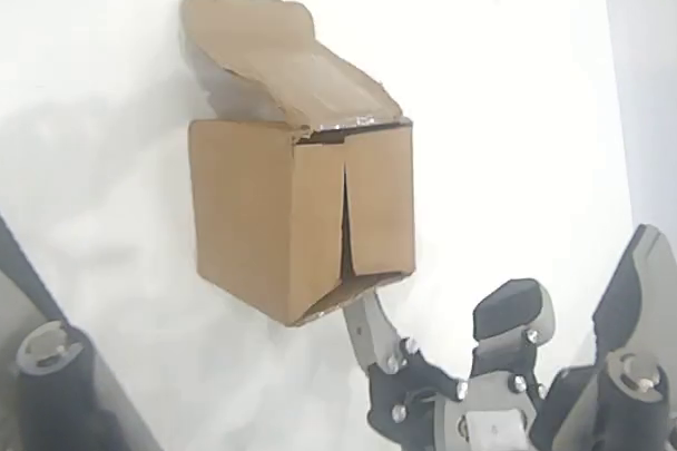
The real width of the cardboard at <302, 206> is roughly 108 mm.
